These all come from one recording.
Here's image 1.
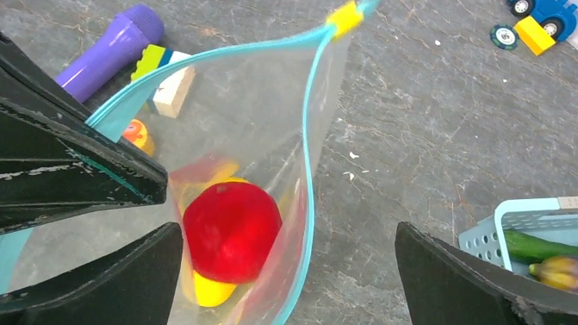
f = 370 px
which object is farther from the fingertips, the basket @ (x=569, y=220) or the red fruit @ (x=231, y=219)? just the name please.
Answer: basket
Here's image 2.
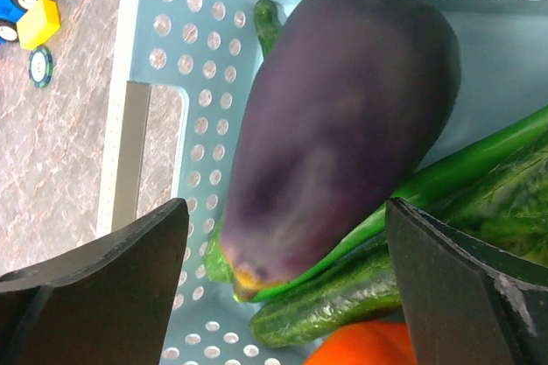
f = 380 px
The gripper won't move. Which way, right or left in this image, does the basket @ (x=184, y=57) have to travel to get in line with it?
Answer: right
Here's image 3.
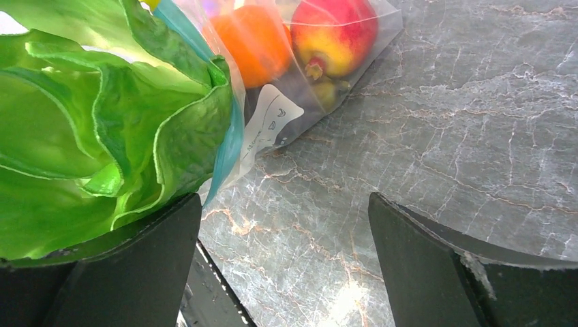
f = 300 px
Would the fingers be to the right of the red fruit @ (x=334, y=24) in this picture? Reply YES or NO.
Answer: NO.
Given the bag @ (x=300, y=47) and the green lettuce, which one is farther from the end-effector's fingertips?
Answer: bag
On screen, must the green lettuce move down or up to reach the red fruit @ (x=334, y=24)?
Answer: up
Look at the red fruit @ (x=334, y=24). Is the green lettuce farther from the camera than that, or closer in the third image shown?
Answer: closer
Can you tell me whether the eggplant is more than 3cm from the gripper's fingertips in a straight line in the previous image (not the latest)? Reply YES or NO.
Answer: YES.
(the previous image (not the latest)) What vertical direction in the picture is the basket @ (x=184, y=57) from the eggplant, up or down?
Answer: up
